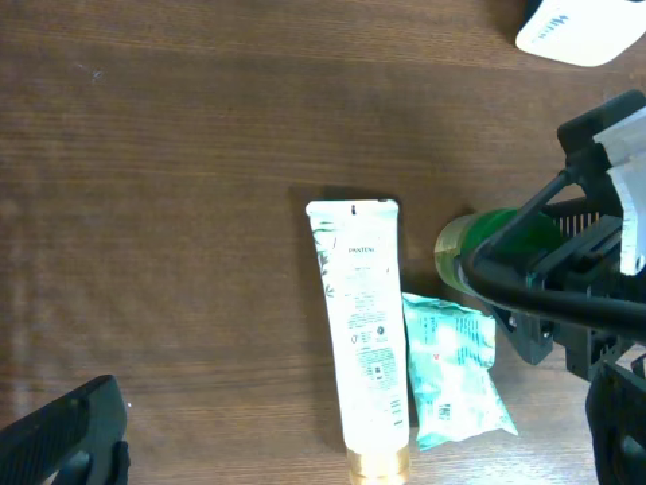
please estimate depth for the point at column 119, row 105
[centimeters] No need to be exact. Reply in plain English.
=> From the viewpoint of this photo, the point at column 119, row 105 is 35 centimeters away.
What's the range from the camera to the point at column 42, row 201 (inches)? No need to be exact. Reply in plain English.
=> Measured from the camera, the point at column 42, row 201 is 13 inches away.
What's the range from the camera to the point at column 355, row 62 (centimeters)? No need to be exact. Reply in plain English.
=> In camera coordinates, the point at column 355, row 62 has a depth of 36 centimeters.
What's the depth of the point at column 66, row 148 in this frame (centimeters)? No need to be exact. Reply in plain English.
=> Looking through the camera, the point at column 66, row 148 is about 34 centimeters away.
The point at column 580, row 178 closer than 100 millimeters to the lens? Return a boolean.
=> false
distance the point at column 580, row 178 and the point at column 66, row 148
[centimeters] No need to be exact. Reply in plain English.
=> The direct distance between the point at column 580, row 178 and the point at column 66, row 148 works out to 35 centimeters.
